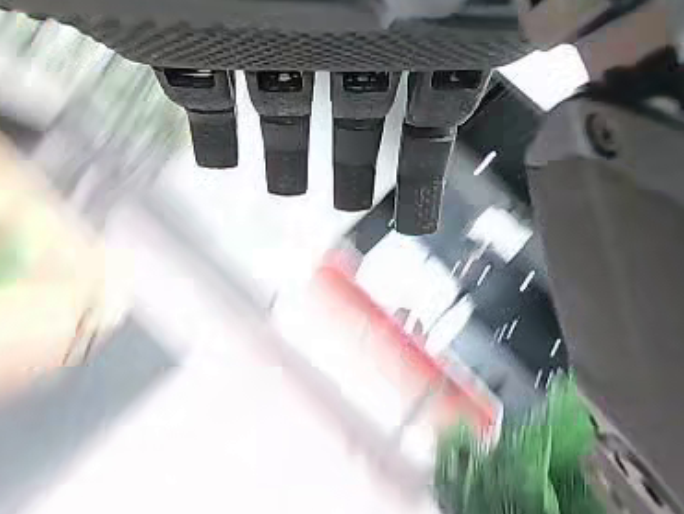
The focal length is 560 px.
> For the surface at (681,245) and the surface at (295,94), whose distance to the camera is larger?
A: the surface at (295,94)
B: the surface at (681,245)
A
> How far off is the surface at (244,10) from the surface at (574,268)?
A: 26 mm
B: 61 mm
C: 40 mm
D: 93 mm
B
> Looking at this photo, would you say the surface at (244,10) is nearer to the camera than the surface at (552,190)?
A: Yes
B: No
A
